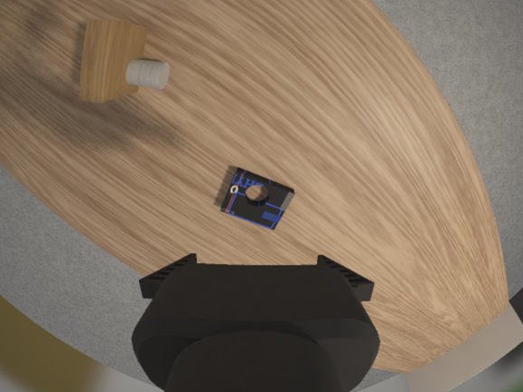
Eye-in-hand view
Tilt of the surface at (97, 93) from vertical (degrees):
90
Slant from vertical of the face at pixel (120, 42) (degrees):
0
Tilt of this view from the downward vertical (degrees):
30
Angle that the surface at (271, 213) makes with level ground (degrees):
0
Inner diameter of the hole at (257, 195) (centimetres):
3.3
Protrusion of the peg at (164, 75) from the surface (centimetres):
4.2
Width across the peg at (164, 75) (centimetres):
3.1
